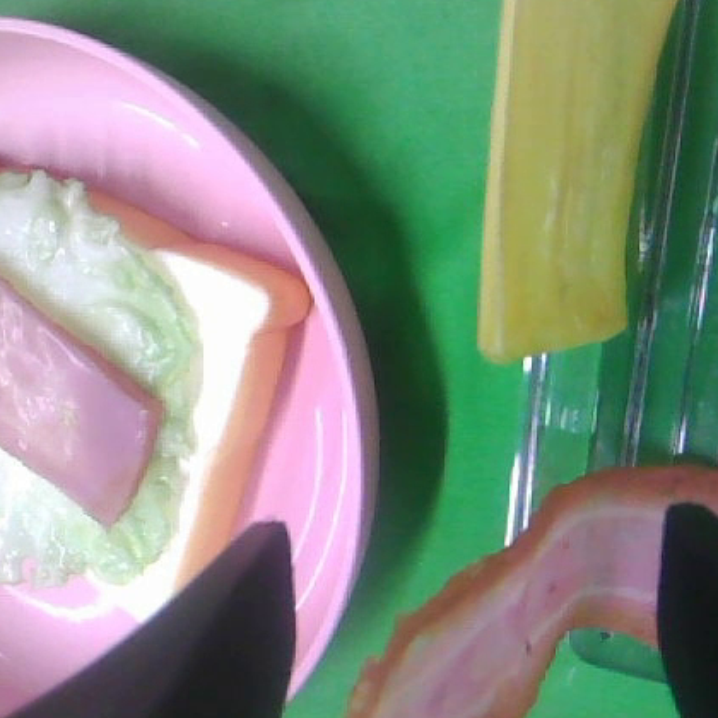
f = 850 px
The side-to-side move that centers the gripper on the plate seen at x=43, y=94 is 11.3 centimeters to the left.
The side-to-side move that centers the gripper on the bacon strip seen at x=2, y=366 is 12.1 centimeters to the left.
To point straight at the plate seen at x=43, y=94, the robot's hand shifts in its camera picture up.
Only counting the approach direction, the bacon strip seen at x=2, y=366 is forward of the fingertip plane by 11.6 centimeters.
